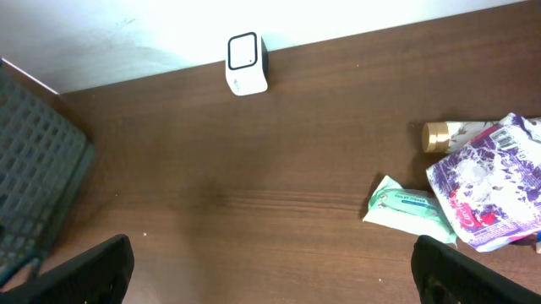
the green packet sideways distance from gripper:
Right: 190 mm.
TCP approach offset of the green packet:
245 mm.
